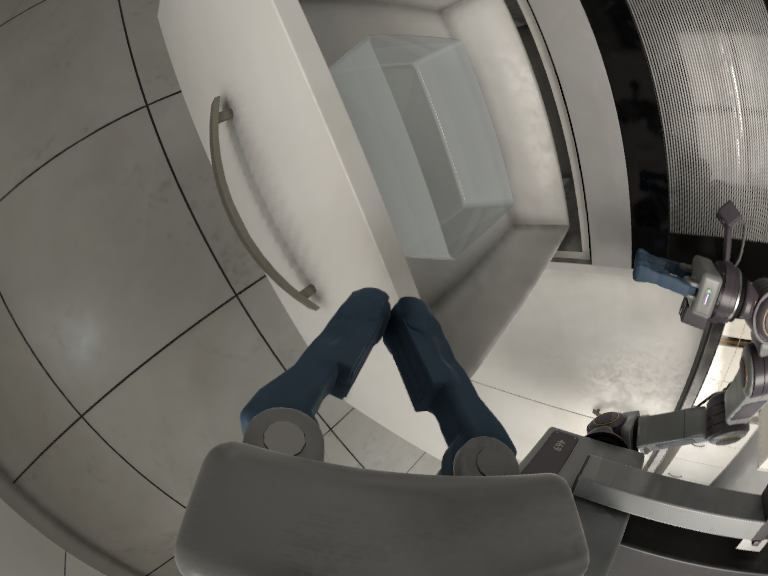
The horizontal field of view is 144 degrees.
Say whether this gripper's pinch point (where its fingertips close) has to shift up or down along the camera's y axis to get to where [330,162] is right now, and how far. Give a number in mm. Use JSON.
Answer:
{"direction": "up", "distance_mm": 73}

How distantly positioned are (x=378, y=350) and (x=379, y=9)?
52.1 centimetres

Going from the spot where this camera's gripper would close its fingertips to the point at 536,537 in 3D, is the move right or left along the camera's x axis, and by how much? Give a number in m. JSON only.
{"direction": "right", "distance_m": 0.025}

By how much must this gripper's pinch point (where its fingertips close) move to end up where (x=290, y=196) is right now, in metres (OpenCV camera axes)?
(-0.064, -0.071, 0.070)

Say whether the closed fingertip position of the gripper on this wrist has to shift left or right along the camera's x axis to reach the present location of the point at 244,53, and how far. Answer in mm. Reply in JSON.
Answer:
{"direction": "left", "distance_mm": 86}

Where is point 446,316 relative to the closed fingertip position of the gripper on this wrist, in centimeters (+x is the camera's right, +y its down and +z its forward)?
(9.5, 3.4, 33.9)

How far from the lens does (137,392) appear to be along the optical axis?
506 millimetres

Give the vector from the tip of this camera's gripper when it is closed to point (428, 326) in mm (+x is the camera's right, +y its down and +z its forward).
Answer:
(15, 3, -16)

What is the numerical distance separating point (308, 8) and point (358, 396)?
0.52 metres

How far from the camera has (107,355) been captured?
1.507 ft

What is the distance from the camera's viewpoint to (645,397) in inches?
20.53

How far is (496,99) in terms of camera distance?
0.51 m

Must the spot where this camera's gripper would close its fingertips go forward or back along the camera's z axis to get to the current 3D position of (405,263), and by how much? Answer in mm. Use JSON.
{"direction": "forward", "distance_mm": 49}

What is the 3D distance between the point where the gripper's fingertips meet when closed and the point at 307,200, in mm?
98

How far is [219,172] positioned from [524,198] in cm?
61.2

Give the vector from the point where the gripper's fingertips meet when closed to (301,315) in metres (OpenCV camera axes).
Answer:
(-0.092, 0.020, 0.206)

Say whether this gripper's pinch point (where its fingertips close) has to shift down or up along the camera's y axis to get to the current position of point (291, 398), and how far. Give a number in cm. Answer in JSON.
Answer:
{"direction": "down", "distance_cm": 1.7}

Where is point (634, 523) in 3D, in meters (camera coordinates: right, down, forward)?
(0.351, 0.330, 0.231)

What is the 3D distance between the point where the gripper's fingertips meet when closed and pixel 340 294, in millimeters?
105

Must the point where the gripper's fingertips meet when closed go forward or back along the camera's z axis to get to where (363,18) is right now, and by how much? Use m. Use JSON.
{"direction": "forward", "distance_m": 0.219}
